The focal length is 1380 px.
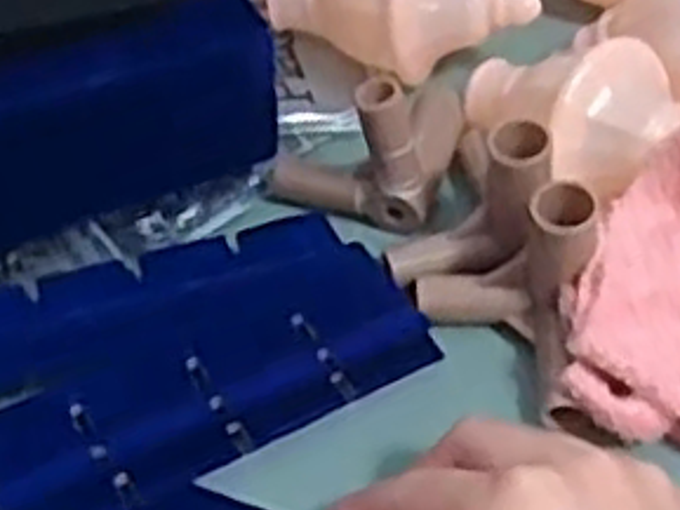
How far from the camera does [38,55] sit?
425 millimetres

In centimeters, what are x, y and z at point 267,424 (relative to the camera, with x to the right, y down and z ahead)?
(-2.1, 4.9, 40.2)

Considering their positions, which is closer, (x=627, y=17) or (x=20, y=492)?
(x=20, y=492)

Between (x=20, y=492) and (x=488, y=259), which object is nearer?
(x=20, y=492)

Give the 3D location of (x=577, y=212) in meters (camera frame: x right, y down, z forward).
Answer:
(0.067, -0.012, 0.390)

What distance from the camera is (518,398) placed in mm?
405

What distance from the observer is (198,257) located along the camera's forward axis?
1.382ft

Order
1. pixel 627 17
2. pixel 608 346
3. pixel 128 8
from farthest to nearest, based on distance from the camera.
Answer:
1. pixel 627 17
2. pixel 128 8
3. pixel 608 346

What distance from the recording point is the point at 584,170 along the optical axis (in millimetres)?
415

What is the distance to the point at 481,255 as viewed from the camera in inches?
16.76

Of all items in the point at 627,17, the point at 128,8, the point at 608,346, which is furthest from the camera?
the point at 627,17

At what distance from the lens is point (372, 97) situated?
424 mm

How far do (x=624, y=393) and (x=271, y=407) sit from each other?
0.334 feet

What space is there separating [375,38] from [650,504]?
206 millimetres

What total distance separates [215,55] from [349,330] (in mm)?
94

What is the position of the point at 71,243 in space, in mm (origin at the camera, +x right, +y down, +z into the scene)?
(-84, -3, 435)

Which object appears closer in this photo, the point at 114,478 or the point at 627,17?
the point at 114,478

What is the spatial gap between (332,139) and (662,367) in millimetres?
148

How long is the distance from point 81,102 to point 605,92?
0.524 feet

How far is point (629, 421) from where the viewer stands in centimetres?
38.2

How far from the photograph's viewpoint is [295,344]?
410 mm

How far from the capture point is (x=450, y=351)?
41.7 centimetres

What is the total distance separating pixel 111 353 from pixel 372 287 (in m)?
0.081
